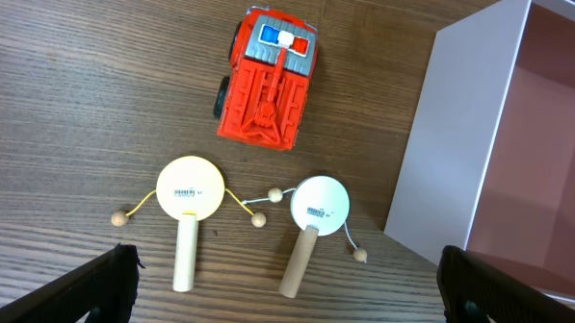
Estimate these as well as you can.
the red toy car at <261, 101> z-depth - 19 centimetres
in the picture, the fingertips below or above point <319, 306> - Above
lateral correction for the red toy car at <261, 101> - Left
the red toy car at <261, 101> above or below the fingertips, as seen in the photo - Above
